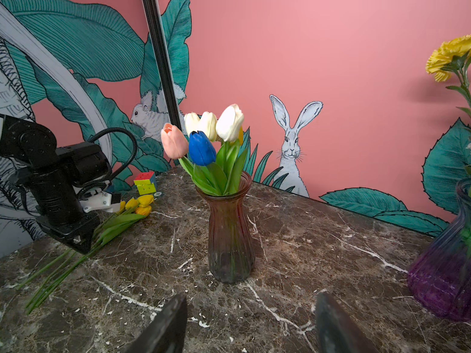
If the vase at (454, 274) were picked up and set down at the bloom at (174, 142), it would have traveled across the image to the left.
In image terms, the vertical direction the vase must move to reach the bloom is up.
